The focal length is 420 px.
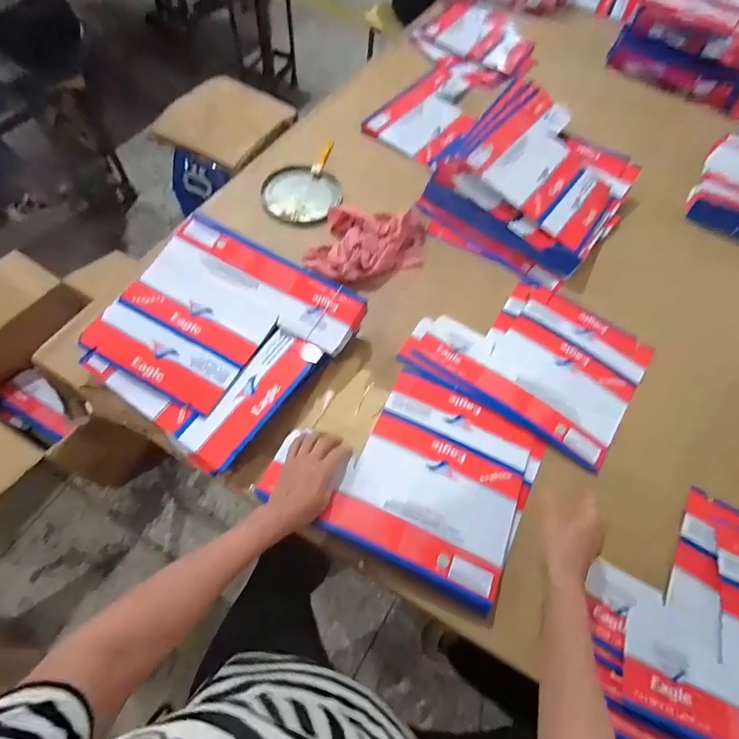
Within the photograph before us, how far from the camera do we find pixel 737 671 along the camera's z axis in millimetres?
533

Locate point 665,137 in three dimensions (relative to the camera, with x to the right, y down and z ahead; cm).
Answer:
(74.2, -58.2, 108.1)

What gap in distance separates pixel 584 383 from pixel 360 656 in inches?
35.99

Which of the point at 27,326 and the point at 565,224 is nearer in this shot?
the point at 565,224

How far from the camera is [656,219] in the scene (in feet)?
3.520

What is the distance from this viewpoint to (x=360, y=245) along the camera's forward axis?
2.591 ft

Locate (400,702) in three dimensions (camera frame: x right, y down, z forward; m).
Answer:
(0.077, 0.830, 1.052)

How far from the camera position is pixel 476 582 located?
0.554 m

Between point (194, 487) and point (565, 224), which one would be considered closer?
point (565, 224)

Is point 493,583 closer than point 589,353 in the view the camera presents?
Yes

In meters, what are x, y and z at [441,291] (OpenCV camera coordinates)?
(0.139, -0.152, 0.831)

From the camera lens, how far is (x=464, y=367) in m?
0.726

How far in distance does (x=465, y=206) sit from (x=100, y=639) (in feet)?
2.812

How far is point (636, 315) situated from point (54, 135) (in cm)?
207.9

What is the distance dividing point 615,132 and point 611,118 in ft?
0.143

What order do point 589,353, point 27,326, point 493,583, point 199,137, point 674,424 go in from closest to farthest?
point 493,583, point 589,353, point 674,424, point 27,326, point 199,137

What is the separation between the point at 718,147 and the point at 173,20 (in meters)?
2.103

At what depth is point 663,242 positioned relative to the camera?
3.458 ft

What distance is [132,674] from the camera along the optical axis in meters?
0.365

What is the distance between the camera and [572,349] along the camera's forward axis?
761mm

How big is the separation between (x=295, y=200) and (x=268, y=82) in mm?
1647

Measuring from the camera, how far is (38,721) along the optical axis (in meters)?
0.264

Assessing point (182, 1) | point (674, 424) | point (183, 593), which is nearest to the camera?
point (183, 593)
